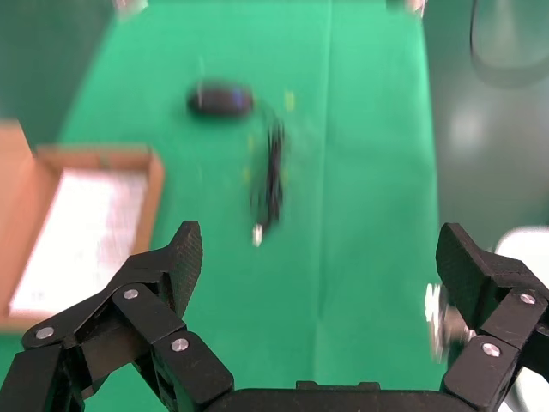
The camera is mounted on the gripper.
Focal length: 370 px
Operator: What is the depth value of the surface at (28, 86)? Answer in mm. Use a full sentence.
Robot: Along the camera's viewing axis, the surface at (28, 86) is 665 mm out.
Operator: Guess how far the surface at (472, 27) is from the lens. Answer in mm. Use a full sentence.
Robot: The surface at (472, 27) appears at a camera distance of 623 mm.
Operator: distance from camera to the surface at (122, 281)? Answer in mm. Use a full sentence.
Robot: The depth at the surface at (122, 281) is 116 mm.
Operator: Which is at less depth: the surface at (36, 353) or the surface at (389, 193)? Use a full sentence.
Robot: Checking the surface at (36, 353) against the surface at (389, 193), the one with less depth is the surface at (36, 353).
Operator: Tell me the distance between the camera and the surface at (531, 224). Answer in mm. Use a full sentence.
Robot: The camera sees the surface at (531, 224) at a depth of 459 mm.
